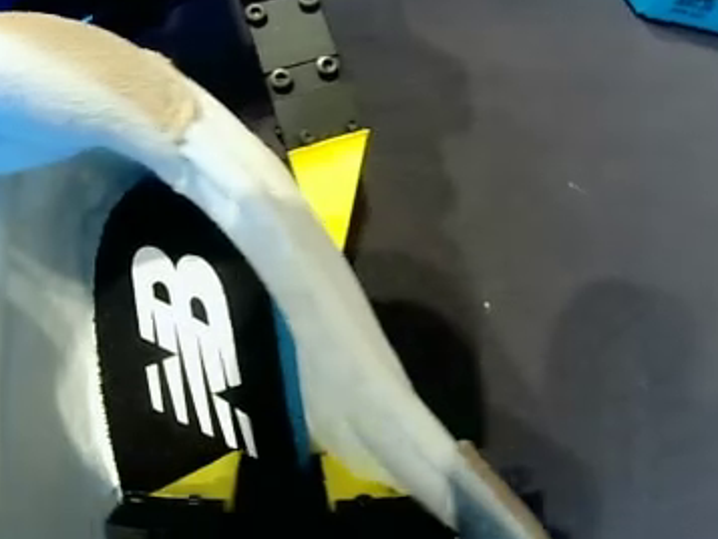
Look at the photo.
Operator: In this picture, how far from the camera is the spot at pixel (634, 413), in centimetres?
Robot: 13.2 cm.
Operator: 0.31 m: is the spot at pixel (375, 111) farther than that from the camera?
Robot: Nope.
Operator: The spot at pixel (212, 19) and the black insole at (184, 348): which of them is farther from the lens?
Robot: The spot at pixel (212, 19).
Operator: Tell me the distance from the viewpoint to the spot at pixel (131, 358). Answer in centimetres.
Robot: 9.8 cm.
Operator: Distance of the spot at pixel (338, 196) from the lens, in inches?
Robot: 4.0 in.
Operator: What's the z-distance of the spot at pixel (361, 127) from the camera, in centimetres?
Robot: 9.8 cm.
